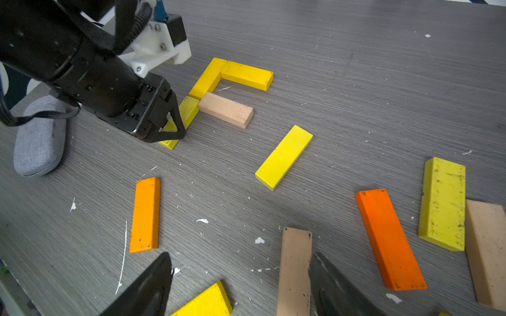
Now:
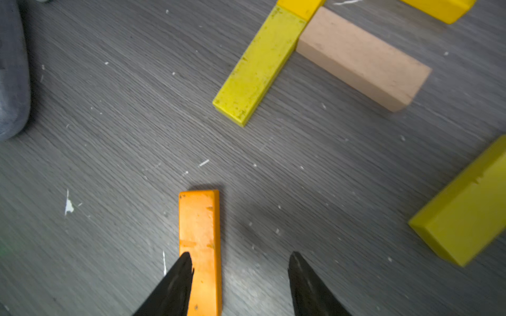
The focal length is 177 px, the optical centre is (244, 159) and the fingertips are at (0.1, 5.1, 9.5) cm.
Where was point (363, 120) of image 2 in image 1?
[232, 134]
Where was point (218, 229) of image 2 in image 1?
[158, 199]
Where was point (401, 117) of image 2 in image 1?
[249, 130]
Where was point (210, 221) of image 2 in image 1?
[152, 191]
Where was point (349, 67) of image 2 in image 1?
[219, 112]
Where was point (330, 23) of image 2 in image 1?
[210, 97]
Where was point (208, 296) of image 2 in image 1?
[148, 232]
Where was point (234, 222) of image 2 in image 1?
[167, 195]
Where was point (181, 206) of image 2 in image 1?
[136, 186]
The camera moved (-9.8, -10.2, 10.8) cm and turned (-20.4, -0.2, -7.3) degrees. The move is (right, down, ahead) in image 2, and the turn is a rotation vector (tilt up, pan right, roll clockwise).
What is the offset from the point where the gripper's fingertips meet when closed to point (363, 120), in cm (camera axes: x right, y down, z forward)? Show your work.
Match in image 1: (232, 134)
Lens distortion: small
Without the rotation = (232, 134) rotated by (20.4, 0.2, 7.3) degrees = (239, 62)
Parallax in x = 239 − 363 = -124 px
Pixels from centre = 239 − 244 = -5 px
Depth = (focal length × move right − pixels from centre × move ahead) ÷ parallax = (177 × (-9.8) − (-5) × 10.8) ÷ (-124) = (-1734.6 − (-54)) ÷ (-124) = -1680.6 ÷ (-124) = 13.6 cm
Right of the camera ≈ 9.2 cm
Down from the camera ≈ -2.8 cm
Offset = (right, down, depth) − fingertips = (9.2, -2.8, 13.6) − (0.1, 5.1, 9.5) = (9.1, -7.9, 4.1) cm
If I closed now, would that point be between the fingertips? no
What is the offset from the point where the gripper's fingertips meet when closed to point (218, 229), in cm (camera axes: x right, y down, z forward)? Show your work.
Match in image 1: (158, 199)
Lens distortion: small
Without the rotation = (158, 199) rotated by (20.4, 0.2, 7.3) degrees = (159, 124)
Parallax in y = 124 − 229 = -105 px
Pixels from centre = 124 − 159 = -35 px
Depth = (focal length × move down − pixels from centre × move ahead) ÷ parallax = (177 × (-10.2) − (-35) × 10.8) ÷ (-105) = (-1805.4 − (-378)) ÷ (-105) = -1427.4 ÷ (-105) = 13.6 cm
Right of the camera ≈ -2.0 cm
Down from the camera ≈ 5.0 cm
Offset = (right, down, depth) − fingertips = (-2.0, 5.0, 13.6) − (0.1, 5.1, 9.5) = (-2.1, -0.1, 4.1) cm
If I closed now, would that point be between the fingertips? no
